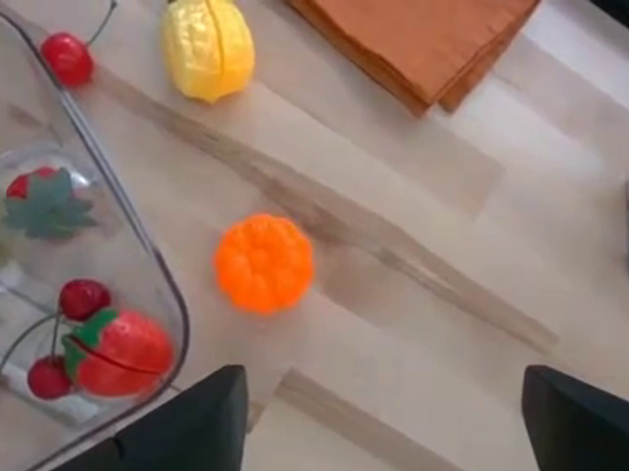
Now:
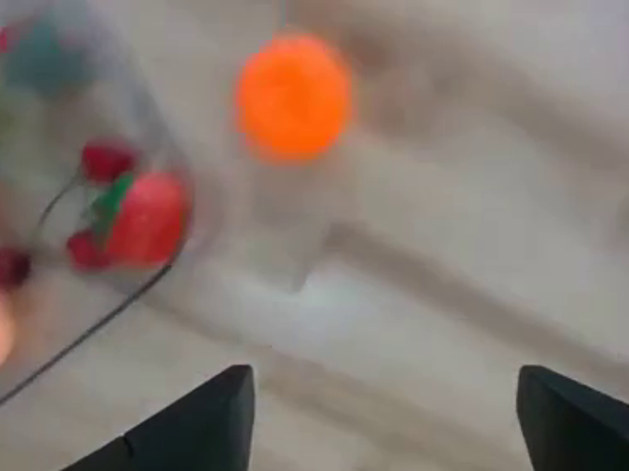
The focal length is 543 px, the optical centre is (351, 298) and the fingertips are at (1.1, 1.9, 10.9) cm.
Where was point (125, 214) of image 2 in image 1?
[102, 344]
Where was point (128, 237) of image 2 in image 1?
[100, 368]
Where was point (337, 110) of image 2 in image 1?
[301, 277]
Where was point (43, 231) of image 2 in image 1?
[11, 358]
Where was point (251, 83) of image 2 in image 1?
[229, 248]
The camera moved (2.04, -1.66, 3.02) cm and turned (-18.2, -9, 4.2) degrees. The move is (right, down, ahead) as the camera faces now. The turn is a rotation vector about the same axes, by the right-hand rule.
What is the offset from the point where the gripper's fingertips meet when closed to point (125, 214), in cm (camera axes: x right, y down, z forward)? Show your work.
Same point in image 1: (102, 344)
Lens distortion: small
Corrected for the turn = (102, 344) rotated by (18.2, 9, -4.2) degrees = (194, 186)
Parallax in x = 194 − 125 = 69 px
Pixels from centre = 194 − 351 = -157 px
Depth = (focal length × move right − pixels from centre × move ahead) / parallax = (543 × 2.04 − (-157) × 3.02) / 69 = (1107.72 − (-474.14)) / 69 = 1581.86 / 69 = 22.9 cm
Right of the camera = (x − centre x) × depth / focal length = (125 − 351) × 22.9 / 543 = -9.5 cm
Down from the camera = (y − centre y) × depth / focal length = (214 − 298) × 22.9 / 543 = -3.5 cm
From the fingertips = (right, down, depth) − fingertips = (-9.5, -3.5, 22.9) − (1.1, 1.9, 10.9) = (-10.6, -5.4, 12.0) cm
Would the fingertips close on that exact spot? no
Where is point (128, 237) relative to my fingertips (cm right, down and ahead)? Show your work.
Same point in image 1: (100, 368)
Lens distortion: small
Corrected for the turn = (100, 368) rotated by (18.2, 9, -4.2) degrees = (196, 209)
Parallax in x = 196 − 128 = 68 px
Pixels from centre = 196 − 351 = -155 px
Depth = (focal length × move right − pixels from centre × move ahead) / parallax = (543 × 2.04 − (-155) × 3.02) / 68 = (1107.72 − (-468.1)) / 68 = 1575.82 / 68 = 23.2 cm
Right of the camera = (x − centre x) × depth / focal length = (128 − 351) × 23.2 / 543 = -9.5 cm
Down from the camera = (y − centre y) × depth / focal length = (237 − 298) × 23.2 / 543 = -2.6 cm
From the fingertips = (right, down, depth) − fingertips = (-9.5, -2.6, 23.2) − (1.1, 1.9, 10.9) = (-10.6, -4.5, 12.3) cm
Would the fingertips close on that exact spot? no
